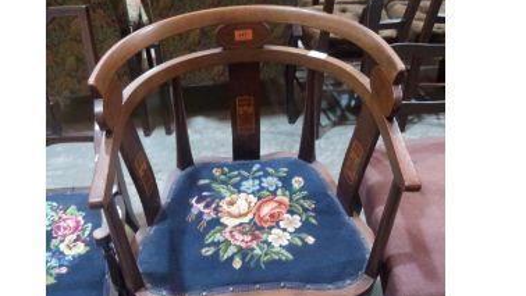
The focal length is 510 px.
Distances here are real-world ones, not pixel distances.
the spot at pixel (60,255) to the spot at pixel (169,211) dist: 28.0 centimetres
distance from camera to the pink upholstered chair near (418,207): 116.1 centimetres
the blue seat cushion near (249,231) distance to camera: 116.6 centimetres
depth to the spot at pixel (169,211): 122.4 centimetres
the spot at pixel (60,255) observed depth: 122.6 centimetres
